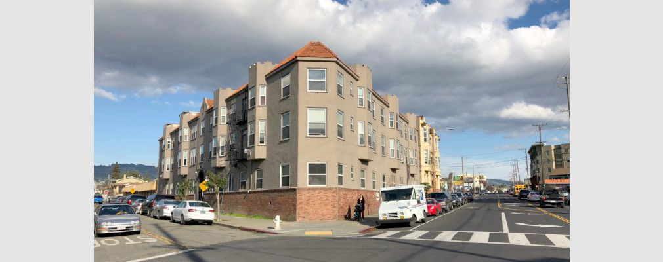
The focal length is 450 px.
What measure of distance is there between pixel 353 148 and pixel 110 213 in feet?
53.6

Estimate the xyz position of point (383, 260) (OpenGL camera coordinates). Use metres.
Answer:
(1.26, -3.17, -11.12)

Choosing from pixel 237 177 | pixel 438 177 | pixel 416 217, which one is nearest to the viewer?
pixel 416 217

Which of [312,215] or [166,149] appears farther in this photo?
[166,149]

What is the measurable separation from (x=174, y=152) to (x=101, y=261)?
149 feet

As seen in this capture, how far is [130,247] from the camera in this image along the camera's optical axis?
14.6 m

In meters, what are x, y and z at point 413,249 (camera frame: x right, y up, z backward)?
(2.34, -3.41, -13.03)

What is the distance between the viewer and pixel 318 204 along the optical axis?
2677cm

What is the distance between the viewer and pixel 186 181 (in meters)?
42.3

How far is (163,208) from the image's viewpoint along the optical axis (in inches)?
1163

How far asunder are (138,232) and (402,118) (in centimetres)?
3653

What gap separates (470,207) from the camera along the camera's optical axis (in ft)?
138

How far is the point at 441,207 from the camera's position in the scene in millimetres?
34125

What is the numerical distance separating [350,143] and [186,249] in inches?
701

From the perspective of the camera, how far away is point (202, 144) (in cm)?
4394

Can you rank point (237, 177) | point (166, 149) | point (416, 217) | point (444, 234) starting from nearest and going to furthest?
point (444, 234), point (416, 217), point (237, 177), point (166, 149)

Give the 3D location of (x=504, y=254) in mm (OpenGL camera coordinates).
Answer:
(4536, -3245, -11922)

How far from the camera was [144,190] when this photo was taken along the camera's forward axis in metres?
78.9

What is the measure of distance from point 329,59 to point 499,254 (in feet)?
62.5

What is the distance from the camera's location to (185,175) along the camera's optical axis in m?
49.0

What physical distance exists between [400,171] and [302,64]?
22.1 meters

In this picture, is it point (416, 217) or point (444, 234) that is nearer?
point (444, 234)

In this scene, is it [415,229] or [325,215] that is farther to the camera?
[325,215]
